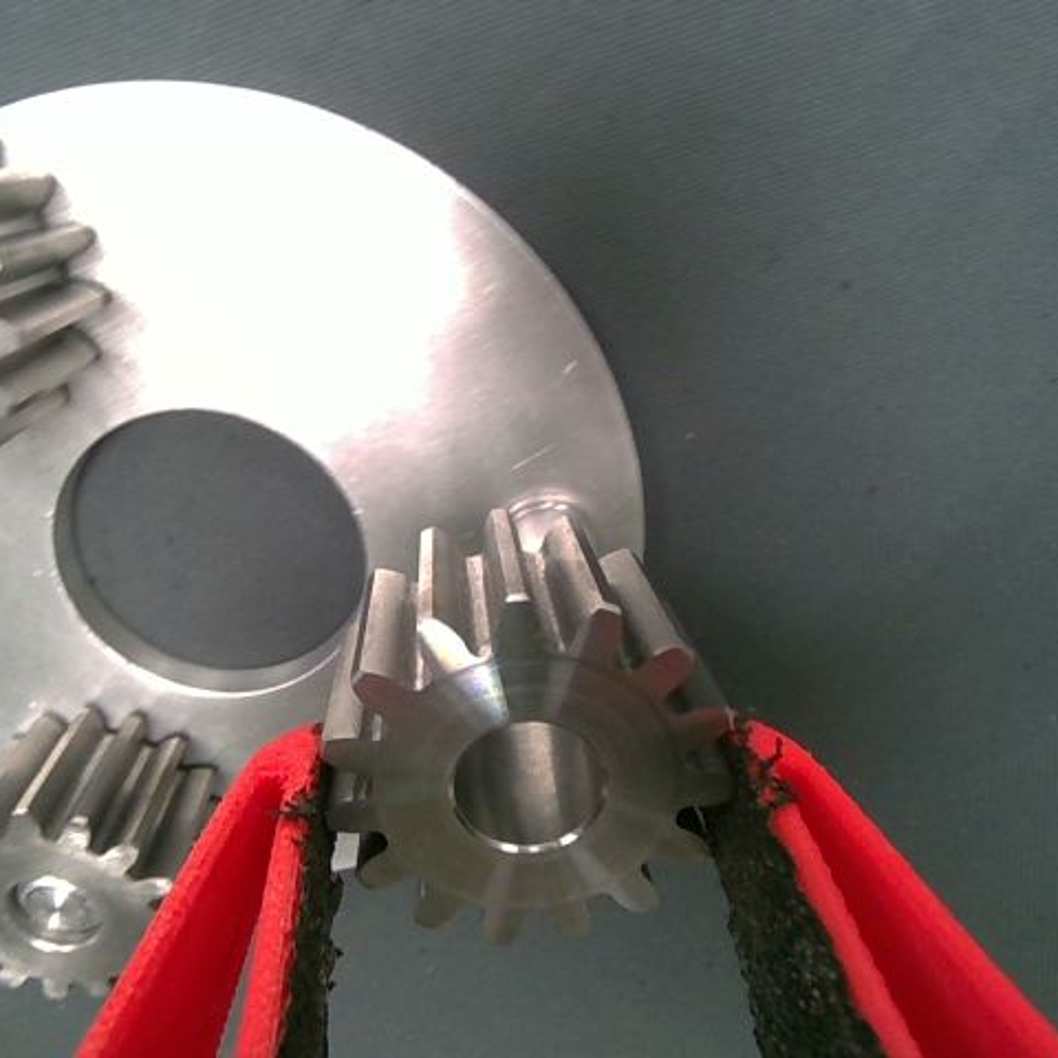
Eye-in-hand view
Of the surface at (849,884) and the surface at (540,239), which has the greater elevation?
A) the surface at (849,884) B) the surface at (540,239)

A

